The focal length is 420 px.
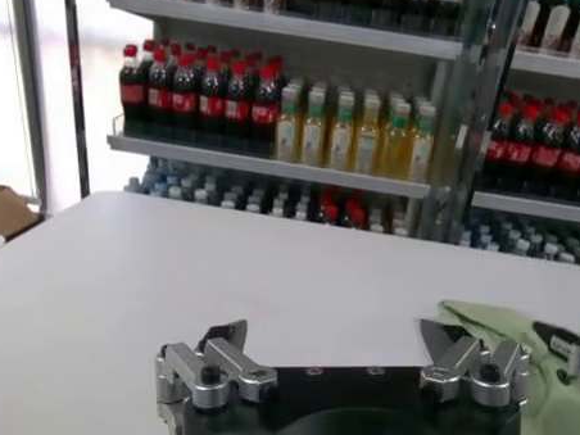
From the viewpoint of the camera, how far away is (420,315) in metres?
0.46

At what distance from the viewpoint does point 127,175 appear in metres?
1.86

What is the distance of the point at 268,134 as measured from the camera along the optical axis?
3.756 ft

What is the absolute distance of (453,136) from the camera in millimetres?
1005

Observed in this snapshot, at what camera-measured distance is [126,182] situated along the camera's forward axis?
1.87 meters

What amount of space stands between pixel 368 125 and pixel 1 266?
877 mm

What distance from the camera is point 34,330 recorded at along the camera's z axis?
0.37 m

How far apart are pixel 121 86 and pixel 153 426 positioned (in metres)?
1.03

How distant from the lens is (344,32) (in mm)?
1025

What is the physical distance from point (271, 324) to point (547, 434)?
0.819 ft

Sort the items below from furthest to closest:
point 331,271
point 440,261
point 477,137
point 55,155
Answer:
point 55,155 > point 477,137 > point 440,261 > point 331,271

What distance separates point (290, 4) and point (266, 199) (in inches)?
21.68

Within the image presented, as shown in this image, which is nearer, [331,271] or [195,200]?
[331,271]

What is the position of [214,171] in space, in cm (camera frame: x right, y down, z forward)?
(-24.2, -14.9, 139.4)

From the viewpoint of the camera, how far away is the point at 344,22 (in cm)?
104.9

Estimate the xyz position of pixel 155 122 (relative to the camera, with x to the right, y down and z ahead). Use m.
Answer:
(-0.362, -0.257, 1.170)

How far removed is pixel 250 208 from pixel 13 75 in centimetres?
134.4

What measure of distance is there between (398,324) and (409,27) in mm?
863

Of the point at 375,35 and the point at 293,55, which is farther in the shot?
the point at 293,55

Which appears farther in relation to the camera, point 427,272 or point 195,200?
point 195,200

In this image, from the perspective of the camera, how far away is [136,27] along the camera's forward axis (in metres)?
1.60

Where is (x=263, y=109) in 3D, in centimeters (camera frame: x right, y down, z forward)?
(-6.7, -28.1, 111.7)

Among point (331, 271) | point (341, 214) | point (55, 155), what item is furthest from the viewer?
point (55, 155)
